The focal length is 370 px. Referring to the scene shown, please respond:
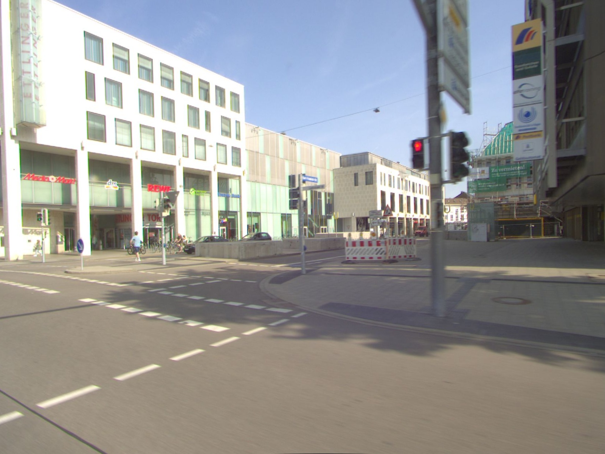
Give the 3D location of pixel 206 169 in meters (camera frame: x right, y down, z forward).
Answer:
(-11.74, -6.73, 46.36)

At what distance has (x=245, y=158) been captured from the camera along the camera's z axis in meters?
51.9

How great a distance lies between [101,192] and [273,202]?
27452 mm

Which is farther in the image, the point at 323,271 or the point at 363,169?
the point at 363,169

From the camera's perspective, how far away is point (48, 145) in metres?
33.2

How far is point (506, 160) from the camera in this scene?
59158 mm

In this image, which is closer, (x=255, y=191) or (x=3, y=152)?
(x=3, y=152)

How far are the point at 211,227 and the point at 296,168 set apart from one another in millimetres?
24797

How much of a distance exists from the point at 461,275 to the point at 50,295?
11.8 m

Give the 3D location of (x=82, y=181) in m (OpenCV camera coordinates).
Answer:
(-19.87, -3.94, 34.84)

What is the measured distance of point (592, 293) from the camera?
8.03m

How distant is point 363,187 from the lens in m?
73.6

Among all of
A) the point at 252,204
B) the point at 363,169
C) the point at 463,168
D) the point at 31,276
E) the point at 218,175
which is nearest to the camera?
the point at 463,168

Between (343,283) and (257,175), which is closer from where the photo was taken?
(343,283)

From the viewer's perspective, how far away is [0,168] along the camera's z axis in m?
32.9

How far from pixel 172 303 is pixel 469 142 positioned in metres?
7.15

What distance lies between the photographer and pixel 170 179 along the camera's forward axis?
46.0m

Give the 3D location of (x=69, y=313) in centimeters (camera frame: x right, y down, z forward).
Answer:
(-465, 167, 764)

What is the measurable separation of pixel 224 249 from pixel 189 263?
3.00 metres

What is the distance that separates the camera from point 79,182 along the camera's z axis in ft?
114

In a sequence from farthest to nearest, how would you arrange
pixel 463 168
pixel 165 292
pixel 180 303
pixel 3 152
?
1. pixel 3 152
2. pixel 165 292
3. pixel 180 303
4. pixel 463 168

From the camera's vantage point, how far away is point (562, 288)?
8.91 m

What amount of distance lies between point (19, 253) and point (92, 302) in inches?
1107
